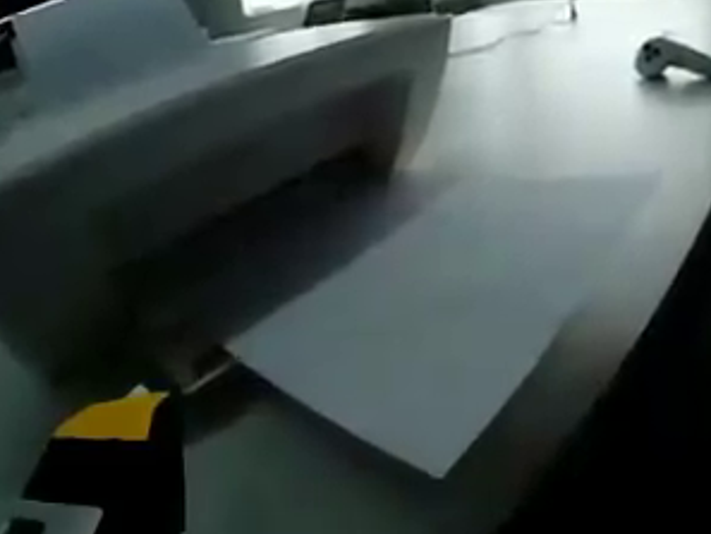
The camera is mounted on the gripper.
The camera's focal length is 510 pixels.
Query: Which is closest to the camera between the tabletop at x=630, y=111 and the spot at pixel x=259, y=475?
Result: spot at pixel x=259, y=475
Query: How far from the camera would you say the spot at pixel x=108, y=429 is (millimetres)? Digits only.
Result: 84
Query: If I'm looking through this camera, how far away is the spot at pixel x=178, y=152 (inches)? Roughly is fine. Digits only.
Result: 11
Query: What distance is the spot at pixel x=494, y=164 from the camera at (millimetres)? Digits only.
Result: 440
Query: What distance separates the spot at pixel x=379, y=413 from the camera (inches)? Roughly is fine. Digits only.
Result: 7
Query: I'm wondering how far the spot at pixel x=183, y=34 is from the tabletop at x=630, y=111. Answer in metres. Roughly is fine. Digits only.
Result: 0.52
